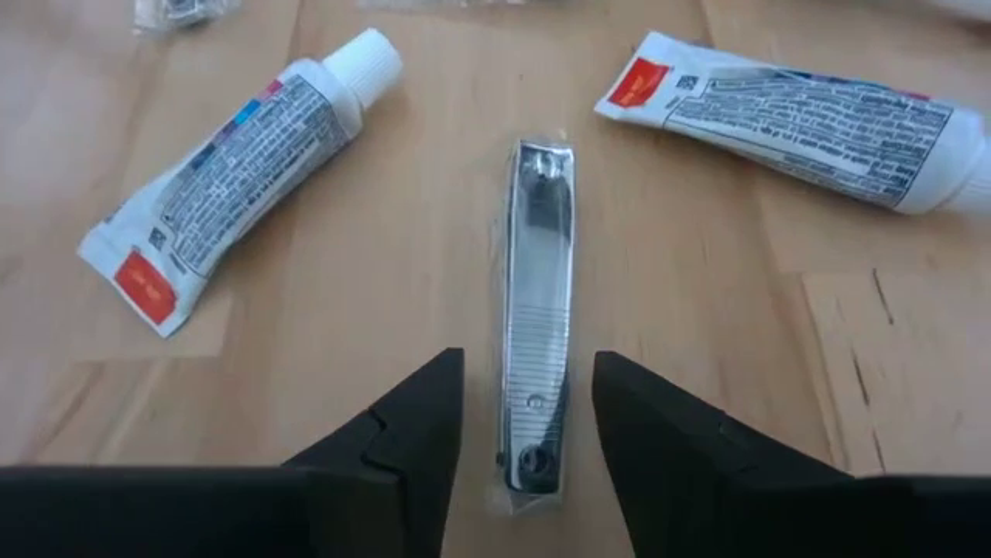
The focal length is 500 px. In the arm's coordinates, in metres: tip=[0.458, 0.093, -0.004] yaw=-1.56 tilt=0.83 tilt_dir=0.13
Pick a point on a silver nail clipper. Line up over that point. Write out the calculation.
Silver nail clipper: pixel (536, 295)
Going straight down, the gripper lands at: (539, 367)
Offset right in the picture ≈ 0.000 m
Offset up in the picture ≈ 0.016 m
Picture right, in the arm's axes = (cos(yaw), sin(yaw)) = (cos(-1.56), sin(-1.56)) = (0.011, -1.000)
Picture up, in the arm's axes = (-sin(yaw), cos(yaw)) = (1.000, 0.011)
Move = offset right × picture right + offset up × picture up = 0.000 × (0.011, -1.000) + 0.016 × (1.000, 0.011) = (0.016, 0.000) m
Goal = tip + move = (0.458, 0.093) + (0.016, 0.000) = (0.474, 0.093) m
Length of the move = √(0.016² + 0.000²) = 0.016 m
Lined up to begin with (within 0.02 m)? 0.016 < 0.02, so yes
